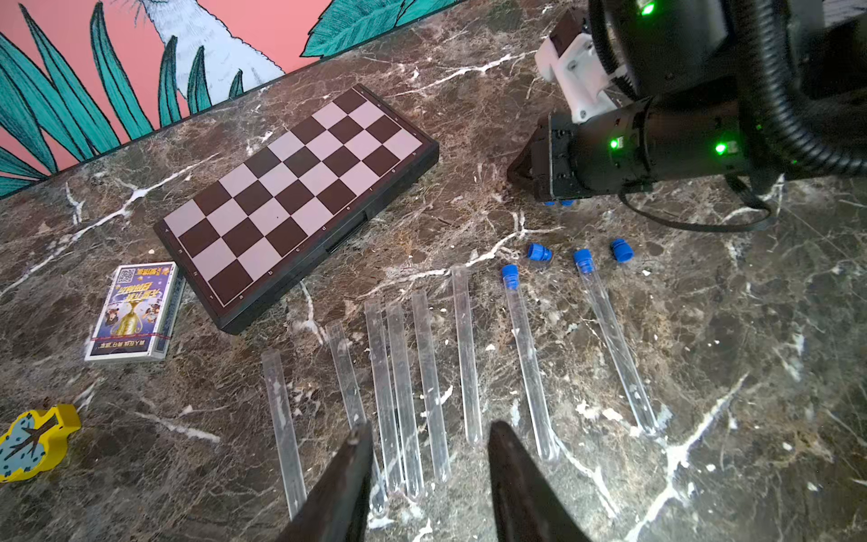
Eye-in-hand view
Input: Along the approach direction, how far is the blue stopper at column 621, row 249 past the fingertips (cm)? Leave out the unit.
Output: 21.8
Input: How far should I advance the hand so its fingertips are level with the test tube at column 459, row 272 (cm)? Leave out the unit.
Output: 21.5
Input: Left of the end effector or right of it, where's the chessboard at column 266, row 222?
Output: left
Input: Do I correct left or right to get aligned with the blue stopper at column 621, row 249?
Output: right
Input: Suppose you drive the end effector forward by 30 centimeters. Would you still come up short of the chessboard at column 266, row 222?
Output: No
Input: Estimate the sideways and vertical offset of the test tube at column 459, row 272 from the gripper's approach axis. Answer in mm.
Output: right: 34, then down: 63
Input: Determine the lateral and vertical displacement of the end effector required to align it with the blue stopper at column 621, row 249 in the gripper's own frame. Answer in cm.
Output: right: 19.9, then down: 4.0
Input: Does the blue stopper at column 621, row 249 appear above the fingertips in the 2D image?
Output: Yes
